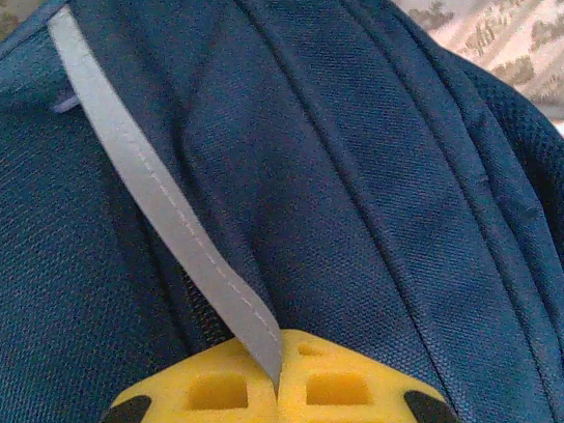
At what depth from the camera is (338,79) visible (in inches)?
4.97

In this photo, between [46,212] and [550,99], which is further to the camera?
[550,99]

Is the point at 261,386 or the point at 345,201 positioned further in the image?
the point at 345,201

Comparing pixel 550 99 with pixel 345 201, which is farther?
pixel 550 99

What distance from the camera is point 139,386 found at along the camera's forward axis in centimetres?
6.7

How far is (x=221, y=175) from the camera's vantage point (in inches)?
4.28

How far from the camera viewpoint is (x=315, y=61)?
126mm

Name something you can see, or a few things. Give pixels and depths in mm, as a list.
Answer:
- student bag (349, 212): 115 mm

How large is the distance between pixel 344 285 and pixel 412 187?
0.119 feet

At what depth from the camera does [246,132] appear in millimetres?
115

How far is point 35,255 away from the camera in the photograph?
0.370 ft

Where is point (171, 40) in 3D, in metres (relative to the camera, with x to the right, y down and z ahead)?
(-0.032, -0.049, 0.113)

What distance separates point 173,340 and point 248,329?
0.123 ft

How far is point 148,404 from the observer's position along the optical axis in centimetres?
6.2

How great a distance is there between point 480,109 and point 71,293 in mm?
139

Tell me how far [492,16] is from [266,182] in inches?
16.65

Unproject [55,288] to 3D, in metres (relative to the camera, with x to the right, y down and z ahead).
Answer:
(-0.063, 0.022, 0.111)

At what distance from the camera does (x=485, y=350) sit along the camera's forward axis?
0.372 ft
